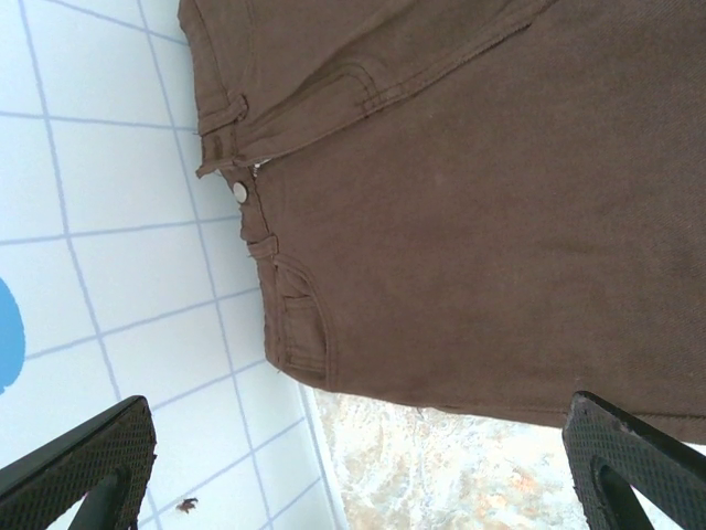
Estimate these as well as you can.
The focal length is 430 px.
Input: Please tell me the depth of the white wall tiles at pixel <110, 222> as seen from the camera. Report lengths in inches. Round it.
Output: Approx. 13 in.
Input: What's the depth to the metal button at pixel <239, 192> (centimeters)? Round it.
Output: Approx. 36 cm.
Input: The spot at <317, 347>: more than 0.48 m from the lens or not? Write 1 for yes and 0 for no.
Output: 0
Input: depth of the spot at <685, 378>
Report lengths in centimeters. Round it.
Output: Approx. 21 cm.
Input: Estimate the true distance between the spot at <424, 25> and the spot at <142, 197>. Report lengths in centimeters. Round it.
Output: Approx. 24 cm.
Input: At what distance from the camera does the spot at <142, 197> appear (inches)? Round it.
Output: Approx. 13 in.
